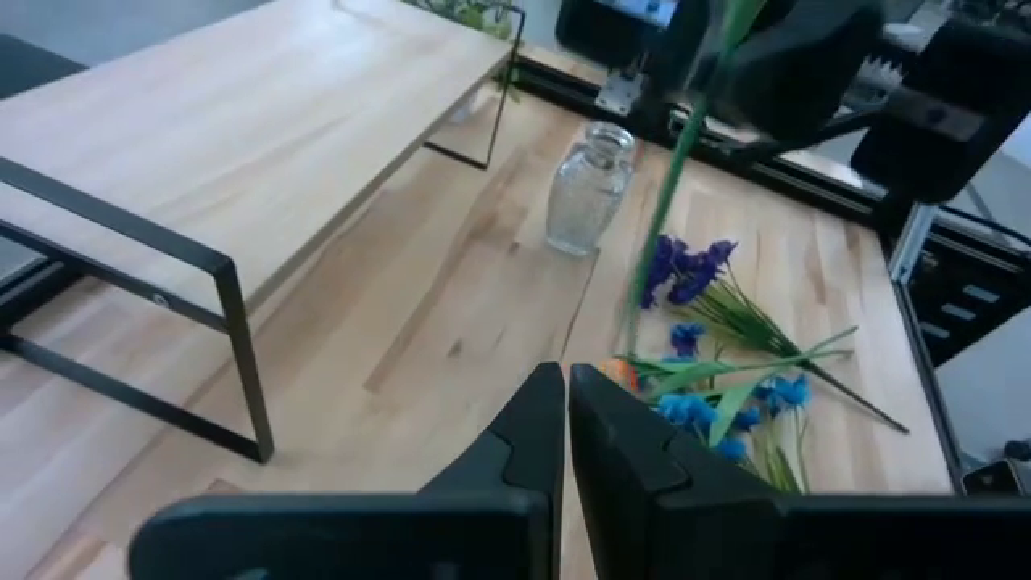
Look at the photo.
Q: Starting at the middle of the photo, does the path to the green leaf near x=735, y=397 head towards or away from the right border?
A: towards
Q: Where, left or right, would the green leaf be in a top-bottom flipped copy of the picture?
A: right
